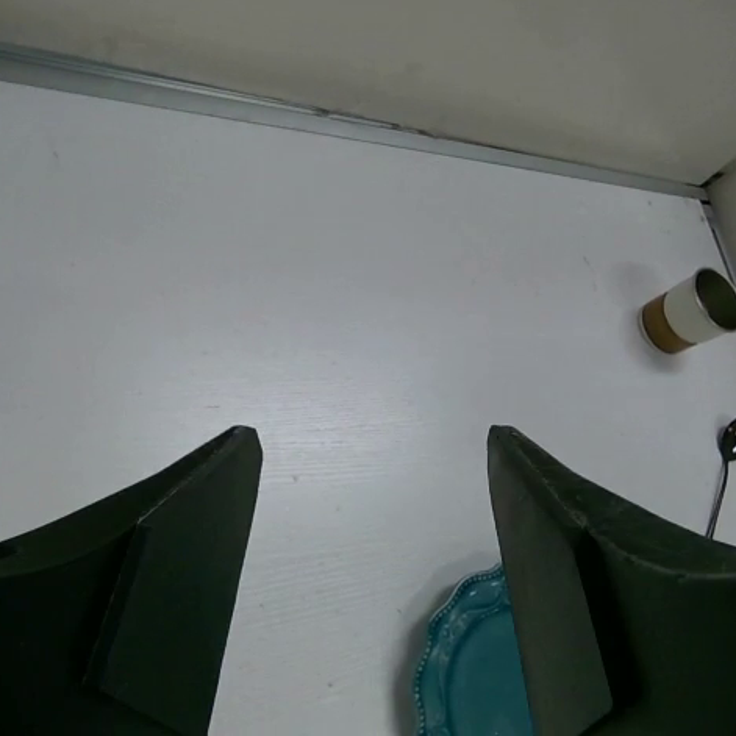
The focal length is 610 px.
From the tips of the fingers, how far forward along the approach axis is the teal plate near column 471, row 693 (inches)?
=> 0.7in
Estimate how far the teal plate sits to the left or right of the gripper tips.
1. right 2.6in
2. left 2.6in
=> 1. right 2.6in
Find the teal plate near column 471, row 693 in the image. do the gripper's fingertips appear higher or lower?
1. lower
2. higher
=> 2. higher
